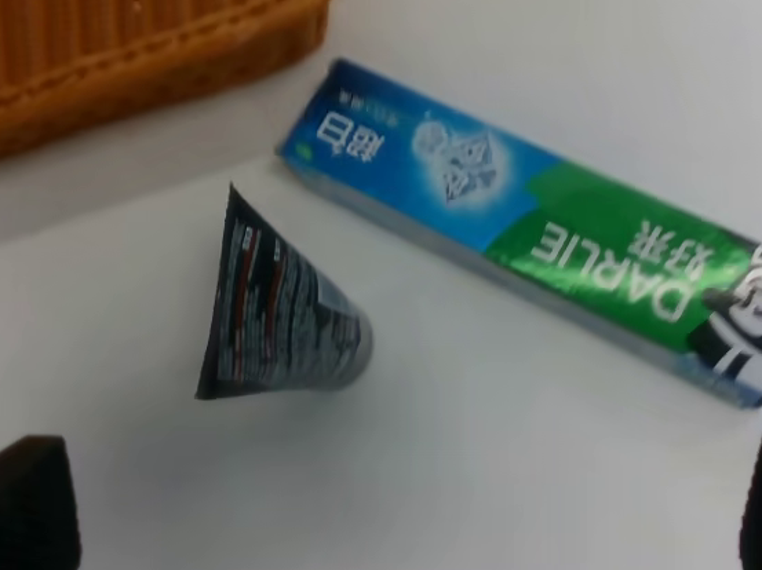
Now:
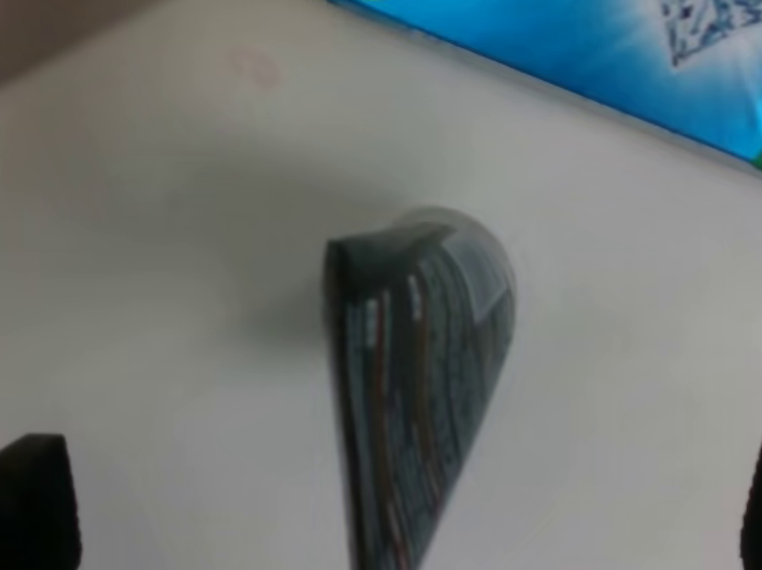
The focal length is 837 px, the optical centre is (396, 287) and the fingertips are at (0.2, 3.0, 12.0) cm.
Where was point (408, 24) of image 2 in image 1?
[322, 173]
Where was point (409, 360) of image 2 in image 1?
[267, 277]
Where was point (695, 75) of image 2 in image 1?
[457, 207]
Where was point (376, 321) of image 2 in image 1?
[250, 240]
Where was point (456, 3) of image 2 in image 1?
[348, 167]
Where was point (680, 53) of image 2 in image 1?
[450, 196]
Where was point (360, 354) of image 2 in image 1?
[238, 247]
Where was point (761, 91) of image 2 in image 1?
[488, 218]
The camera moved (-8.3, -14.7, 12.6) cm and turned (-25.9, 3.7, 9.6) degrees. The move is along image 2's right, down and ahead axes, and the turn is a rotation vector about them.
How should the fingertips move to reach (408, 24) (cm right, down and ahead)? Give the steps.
Same point in image 1: (322, 173)
Lens distortion: small
Without the rotation = (322, 173) rotated by (25.9, -3.7, -9.6) degrees = (189, -248)
Disparity in y = -248 - 24 = -272 px
Pixels from centre = -248 - 287 = -535 px
Depth = (focal length · move down - pixels from centre · move ahead) / disparity = (837 · (-14.7) - (-535) · 12.6) / (-272) = (-12303.9 - (-6741)) / (-272) = -5562.9 / (-272) = 20.5 cm
Right of the camera = (x - centre x) · depth / focal length = (408 - 396) · 20.5 / 837 = 0.3 cm
Down from the camera = (y - centre y) · depth / focal length = (24 - 287) · 20.5 / 837 = -6.4 cm
Offset = (right, down, depth) - fingertips = (0.3, -6.4, 20.5) - (0.2, 3.0, 12.0) = (0.1, -9.4, 8.5) cm
Between the fingers? no
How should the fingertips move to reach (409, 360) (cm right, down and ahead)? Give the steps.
Same point in image 1: (267, 277)
Lens distortion: small
Without the rotation = (267, 277) rotated by (25.9, -3.7, -9.6) degrees = (158, -102)
Disparity in y = -102 - 360 = -462 px
Pixels from centre = -102 - 287 = -389 px
Depth = (focal length · move down - pixels from centre · move ahead) / disparity = (837 · (-14.7) - (-389) · 12.6) / (-462) = (-12303.9 - (-4901.4)) / (-462) = -7402.5 / (-462) = 16.0 cm
Right of the camera = (x - centre x) · depth / focal length = (409 - 396) · 16.0 / 837 = 0.2 cm
Down from the camera = (y - centre y) · depth / focal length = (360 - 287) · 16.0 / 837 = 1.4 cm
Offset = (right, down, depth) - fingertips = (0.2, 1.4, 16.0) - (0.2, 3.0, 12.0) = (0.0, -1.6, 4.0) cm
Between the fingers? no
